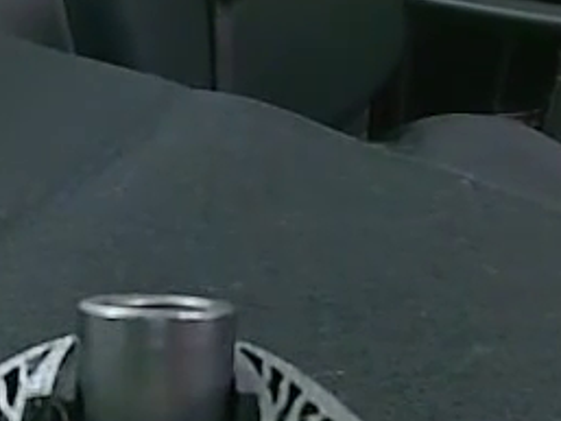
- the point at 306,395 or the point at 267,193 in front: The point at 306,395
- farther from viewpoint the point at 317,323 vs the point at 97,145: The point at 97,145
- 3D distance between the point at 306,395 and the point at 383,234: 11.9 inches
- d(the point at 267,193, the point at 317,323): 3.5 inches
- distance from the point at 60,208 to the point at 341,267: 4.7 inches
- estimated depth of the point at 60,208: 16.2 inches
